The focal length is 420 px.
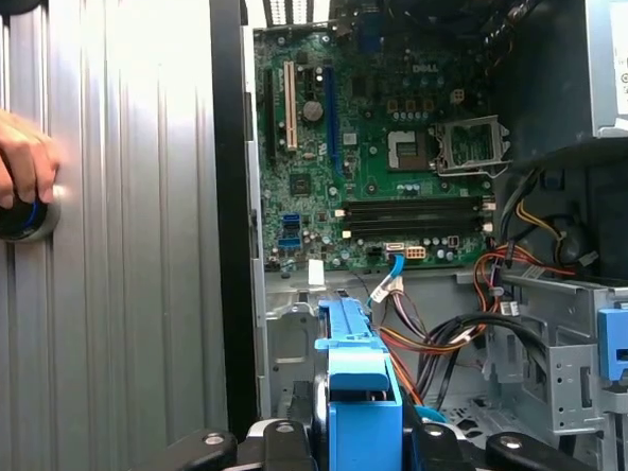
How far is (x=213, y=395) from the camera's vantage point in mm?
439

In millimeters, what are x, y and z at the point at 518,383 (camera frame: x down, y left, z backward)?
(142, -196, -398)

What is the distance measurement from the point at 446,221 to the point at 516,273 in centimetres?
8.2

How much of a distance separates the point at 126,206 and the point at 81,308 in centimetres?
11.6

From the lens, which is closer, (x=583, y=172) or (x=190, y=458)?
(x=190, y=458)

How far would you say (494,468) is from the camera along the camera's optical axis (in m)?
0.104

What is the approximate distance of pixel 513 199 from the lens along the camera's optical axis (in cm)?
41.7

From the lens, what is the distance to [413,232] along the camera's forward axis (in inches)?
16.63

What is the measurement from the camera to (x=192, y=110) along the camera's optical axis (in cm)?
43.9

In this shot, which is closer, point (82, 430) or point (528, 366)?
point (528, 366)

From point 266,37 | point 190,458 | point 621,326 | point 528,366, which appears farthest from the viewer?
point 266,37

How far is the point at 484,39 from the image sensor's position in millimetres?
426

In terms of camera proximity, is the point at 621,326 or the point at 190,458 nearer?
the point at 190,458

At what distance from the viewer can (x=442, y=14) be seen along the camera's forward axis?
35.1cm

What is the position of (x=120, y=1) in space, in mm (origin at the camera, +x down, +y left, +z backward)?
(-246, 203, -438)

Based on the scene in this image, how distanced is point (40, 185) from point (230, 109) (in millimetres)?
250

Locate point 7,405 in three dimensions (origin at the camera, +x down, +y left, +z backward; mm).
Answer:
(175, 314, -430)

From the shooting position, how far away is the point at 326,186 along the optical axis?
425 mm

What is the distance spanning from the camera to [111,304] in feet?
1.434

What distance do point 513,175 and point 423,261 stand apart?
0.447ft

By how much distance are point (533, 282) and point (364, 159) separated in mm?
193

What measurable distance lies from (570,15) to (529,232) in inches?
8.37

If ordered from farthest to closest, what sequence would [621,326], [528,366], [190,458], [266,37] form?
[266,37] → [528,366] → [621,326] → [190,458]
